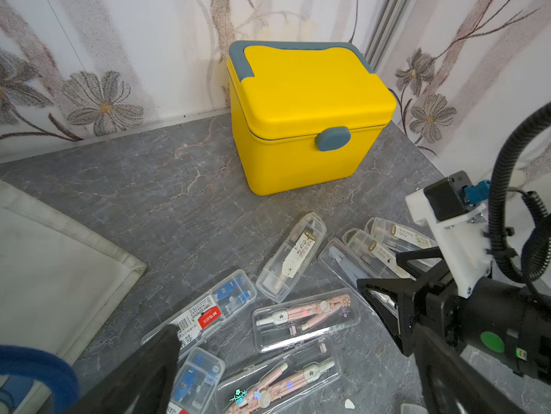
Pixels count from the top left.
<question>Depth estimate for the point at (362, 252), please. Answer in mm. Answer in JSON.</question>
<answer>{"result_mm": 352}</answer>
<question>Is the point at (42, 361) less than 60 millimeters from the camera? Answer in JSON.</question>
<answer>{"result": false}</answer>
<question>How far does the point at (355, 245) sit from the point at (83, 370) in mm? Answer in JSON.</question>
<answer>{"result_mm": 346}</answer>
